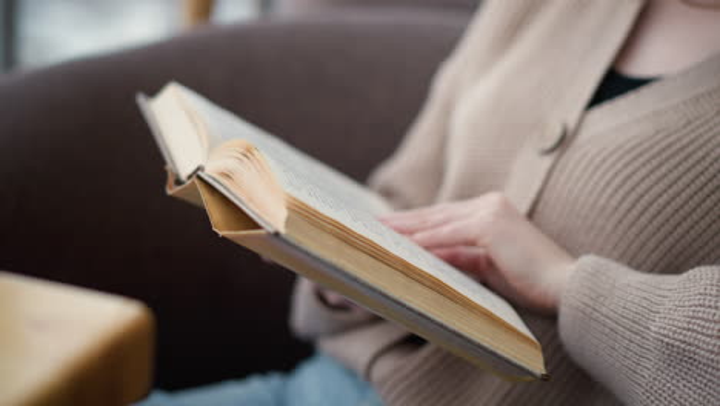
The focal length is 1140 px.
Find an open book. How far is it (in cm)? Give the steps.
Pixel: (330, 231)
Endpoints: (139, 102), (545, 376)
Size in the image = sqrt((545 - 139)^2 + (376 - 102)^2) = 490 px
True size: about 25.0 cm
Distance from the camera = focal length * true size / size in the image = 1140 * 25.0 / 490 = 58.2 cm
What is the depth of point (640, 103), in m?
0.782
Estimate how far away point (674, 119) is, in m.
0.758
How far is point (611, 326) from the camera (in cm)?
68.5
